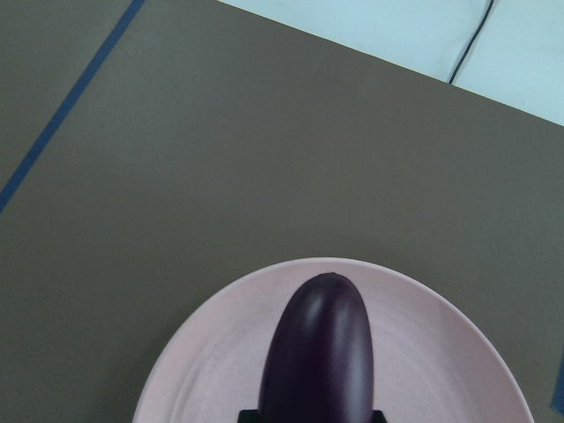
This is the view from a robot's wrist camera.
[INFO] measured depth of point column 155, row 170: 30.7cm
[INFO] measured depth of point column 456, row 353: 25.0cm
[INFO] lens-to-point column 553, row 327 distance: 26.6cm
